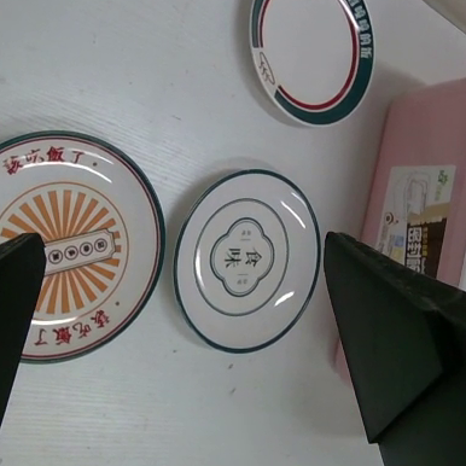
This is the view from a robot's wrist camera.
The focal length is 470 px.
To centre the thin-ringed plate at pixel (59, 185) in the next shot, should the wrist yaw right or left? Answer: Left.
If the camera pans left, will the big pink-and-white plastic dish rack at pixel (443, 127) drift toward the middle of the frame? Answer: No.
